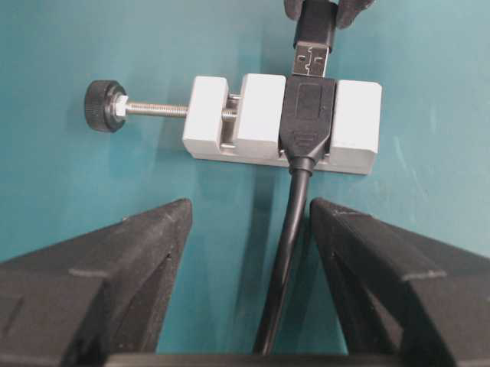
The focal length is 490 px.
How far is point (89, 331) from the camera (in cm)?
9.3
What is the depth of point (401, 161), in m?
0.170
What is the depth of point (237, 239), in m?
0.166
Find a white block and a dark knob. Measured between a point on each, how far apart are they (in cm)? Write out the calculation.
White block: pixel (201, 137), depth ≈ 16.1 cm
Dark knob: pixel (102, 92), depth ≈ 16.5 cm
Gap across the image ≈ 3.7 cm
Depth gap = 16.5 − 16.1 = 0.4 cm
Total distance = √(gap across the image² + depth gap²) = √(3.7² + 0.4²) = 3.7 cm
